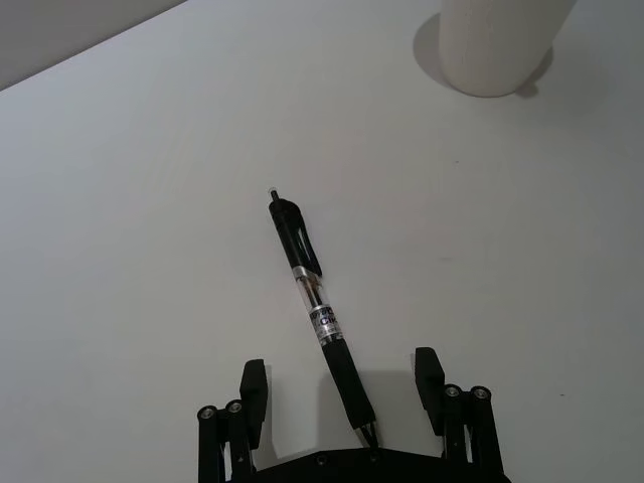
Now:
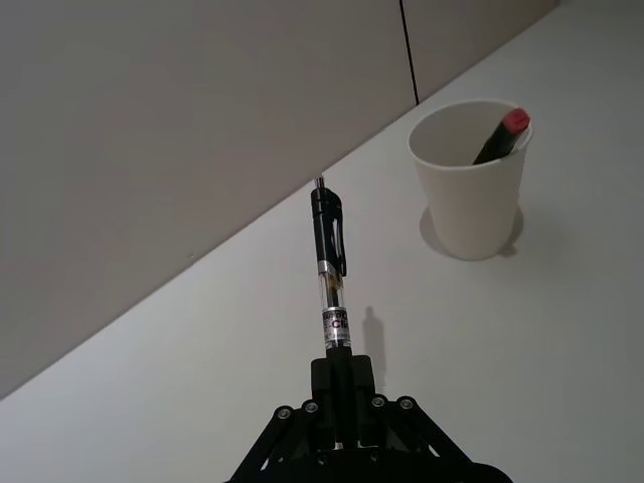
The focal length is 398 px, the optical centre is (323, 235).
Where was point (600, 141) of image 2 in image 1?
out of view
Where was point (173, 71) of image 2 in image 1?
out of view
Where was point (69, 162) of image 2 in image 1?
out of view
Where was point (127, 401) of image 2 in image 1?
out of view
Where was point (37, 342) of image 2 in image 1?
out of view
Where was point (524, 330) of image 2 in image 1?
[534, 189]
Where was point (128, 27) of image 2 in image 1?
out of view
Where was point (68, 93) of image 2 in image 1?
out of view
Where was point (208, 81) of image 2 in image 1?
out of view
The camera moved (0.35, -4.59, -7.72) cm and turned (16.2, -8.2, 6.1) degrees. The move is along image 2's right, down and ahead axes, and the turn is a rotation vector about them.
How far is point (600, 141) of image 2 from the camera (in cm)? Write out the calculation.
Match in image 1: out of view, so can't triangulate
Depth by eye ≈ 35.6 cm
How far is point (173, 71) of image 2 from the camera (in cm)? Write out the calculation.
Match in image 1: out of view, so can't triangulate
Depth by eye ≈ 33.6 cm
